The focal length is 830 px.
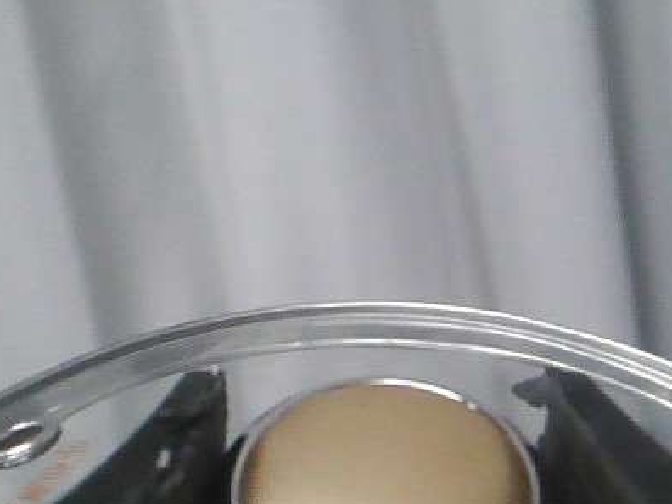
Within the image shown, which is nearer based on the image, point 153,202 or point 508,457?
point 508,457

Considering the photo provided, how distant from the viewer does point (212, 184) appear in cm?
60.6

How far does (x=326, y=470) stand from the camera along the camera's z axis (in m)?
0.107

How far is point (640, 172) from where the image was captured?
0.682 meters

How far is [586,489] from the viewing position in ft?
0.297

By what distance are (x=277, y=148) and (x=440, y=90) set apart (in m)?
0.131

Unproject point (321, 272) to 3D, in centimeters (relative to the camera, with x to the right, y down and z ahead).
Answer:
(-1.0, 1.5, 60.8)

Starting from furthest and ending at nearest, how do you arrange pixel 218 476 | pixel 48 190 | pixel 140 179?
pixel 140 179, pixel 48 190, pixel 218 476

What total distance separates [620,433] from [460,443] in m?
0.025

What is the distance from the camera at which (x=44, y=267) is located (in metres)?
0.567

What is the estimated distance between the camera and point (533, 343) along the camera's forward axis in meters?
0.236

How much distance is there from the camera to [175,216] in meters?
0.611

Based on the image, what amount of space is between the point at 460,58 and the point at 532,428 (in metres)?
0.454

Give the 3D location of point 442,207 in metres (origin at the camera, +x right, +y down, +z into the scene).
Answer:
(0.079, -0.033, 0.622)

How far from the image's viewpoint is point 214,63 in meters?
0.574

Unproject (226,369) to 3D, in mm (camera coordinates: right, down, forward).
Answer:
(-29, 31, 226)

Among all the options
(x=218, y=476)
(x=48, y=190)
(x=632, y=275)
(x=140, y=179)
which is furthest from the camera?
(x=632, y=275)

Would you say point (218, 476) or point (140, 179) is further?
point (140, 179)

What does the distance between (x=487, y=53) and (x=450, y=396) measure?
1.732 feet

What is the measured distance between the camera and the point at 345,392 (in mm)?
118

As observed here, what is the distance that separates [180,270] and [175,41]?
0.163m

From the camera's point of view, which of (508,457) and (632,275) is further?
(632,275)

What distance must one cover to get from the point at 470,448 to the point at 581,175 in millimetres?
554
